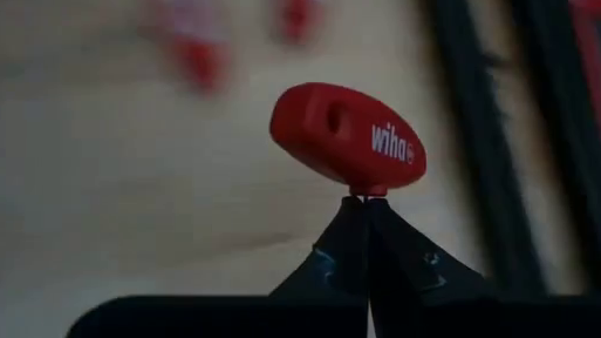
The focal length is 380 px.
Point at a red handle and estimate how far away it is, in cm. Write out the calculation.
Position in the image: (339, 130)
Endpoints: (327, 176), (374, 99)
Size in pixels = √((374 − 327)² + (176 − 99)²) = 90 px
True size ≈ 2.7 cm
Depth = focal length × true size / size in pixels = 380 × 2.7 / 90 = 11.4 cm
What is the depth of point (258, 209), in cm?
17.5
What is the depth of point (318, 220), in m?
0.18
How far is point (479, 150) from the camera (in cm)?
18.6
